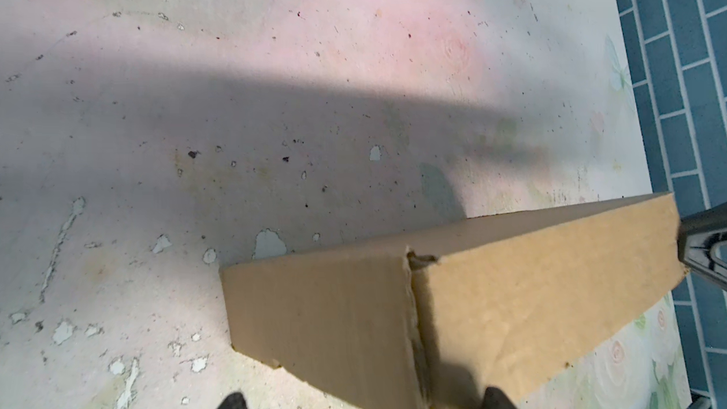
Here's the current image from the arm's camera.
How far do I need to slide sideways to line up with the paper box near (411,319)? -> 1.2cm to the right
